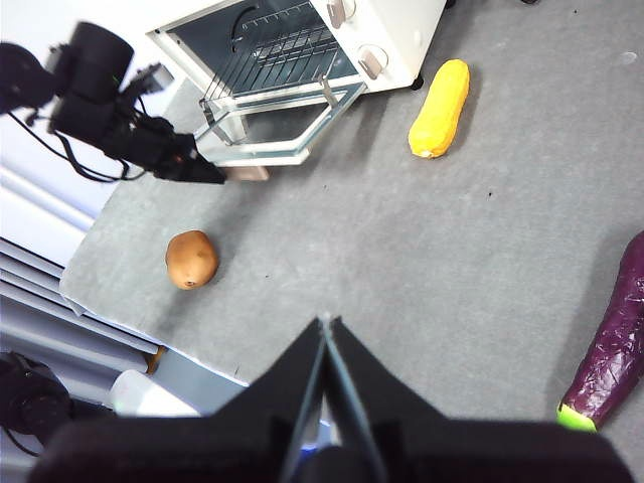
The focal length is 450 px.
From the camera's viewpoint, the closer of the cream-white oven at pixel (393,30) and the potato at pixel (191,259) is the cream-white oven.
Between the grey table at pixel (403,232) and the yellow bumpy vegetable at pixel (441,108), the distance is 13.8 centimeters.
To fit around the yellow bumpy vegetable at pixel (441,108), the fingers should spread 4.2 centimeters.
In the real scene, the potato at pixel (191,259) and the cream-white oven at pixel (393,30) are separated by 35.9 centimeters, point to point.
